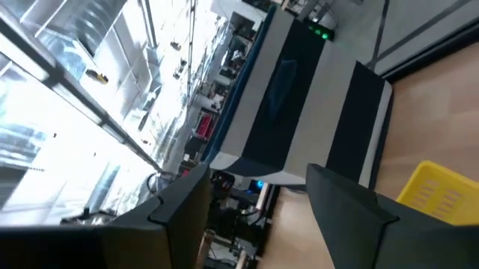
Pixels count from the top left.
Q: Give the distance from the end effector fingertips to the yellow basket near column 439, row 193. Answer in a sentence.
A: The fingertips are 24.9cm from the yellow basket near column 439, row 193.
